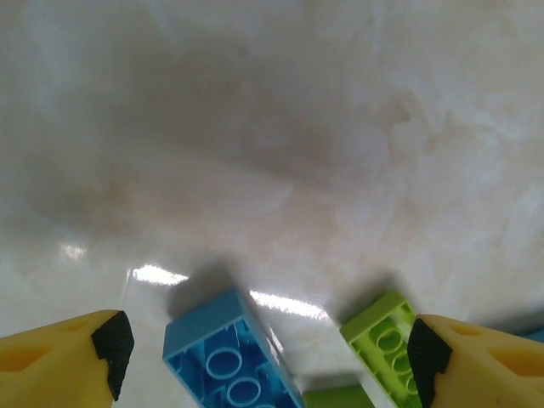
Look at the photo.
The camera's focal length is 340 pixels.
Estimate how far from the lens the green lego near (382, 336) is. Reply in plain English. Looks like 15.0 cm.
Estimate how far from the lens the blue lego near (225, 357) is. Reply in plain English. Looks like 12.5 cm.
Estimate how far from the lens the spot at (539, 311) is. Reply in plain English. Looks like 18.1 cm.
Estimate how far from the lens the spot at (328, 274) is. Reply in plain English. Looks like 14.5 cm.
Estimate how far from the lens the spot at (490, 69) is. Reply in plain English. Looks like 13.5 cm.
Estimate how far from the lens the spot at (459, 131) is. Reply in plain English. Looks like 14.0 cm.
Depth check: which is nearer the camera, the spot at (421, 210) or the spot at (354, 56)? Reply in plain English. It's the spot at (354, 56).
